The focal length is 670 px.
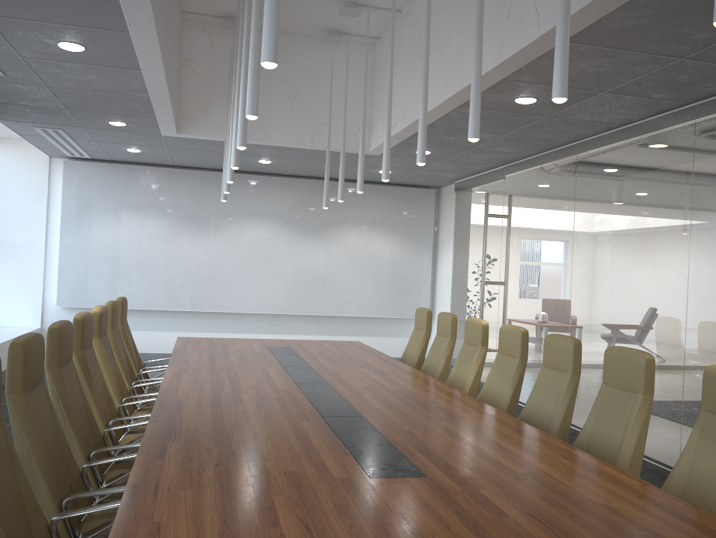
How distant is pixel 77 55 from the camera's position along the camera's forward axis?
561cm

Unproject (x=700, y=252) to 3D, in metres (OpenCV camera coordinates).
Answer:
(3.09, -0.15, 5.98)

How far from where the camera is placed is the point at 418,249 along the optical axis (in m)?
12.7

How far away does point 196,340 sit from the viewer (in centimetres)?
791

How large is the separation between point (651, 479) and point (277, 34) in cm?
548

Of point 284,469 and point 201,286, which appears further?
point 201,286

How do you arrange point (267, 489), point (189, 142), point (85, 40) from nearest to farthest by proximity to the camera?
point (267, 489) < point (85, 40) < point (189, 142)

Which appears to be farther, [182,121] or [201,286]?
[201,286]

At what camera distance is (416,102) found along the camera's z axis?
24.0 feet

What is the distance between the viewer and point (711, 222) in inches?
231

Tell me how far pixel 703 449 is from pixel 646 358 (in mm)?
657

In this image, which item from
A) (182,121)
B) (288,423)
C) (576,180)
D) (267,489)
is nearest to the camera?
(267,489)

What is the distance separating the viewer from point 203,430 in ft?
11.9

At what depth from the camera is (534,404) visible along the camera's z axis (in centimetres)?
504

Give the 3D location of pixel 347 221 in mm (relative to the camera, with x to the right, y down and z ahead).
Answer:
(-201, -883, 12334)

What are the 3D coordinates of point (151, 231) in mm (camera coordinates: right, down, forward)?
(-3577, -643, 11551)

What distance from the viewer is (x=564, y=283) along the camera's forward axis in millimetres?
8211

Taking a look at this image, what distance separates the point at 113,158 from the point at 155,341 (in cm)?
323

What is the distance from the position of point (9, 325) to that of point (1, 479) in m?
9.66

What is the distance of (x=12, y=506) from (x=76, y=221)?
942 cm

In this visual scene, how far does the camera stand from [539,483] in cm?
297

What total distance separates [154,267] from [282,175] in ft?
9.23

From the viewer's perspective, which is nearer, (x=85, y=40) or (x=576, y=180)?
(x=85, y=40)
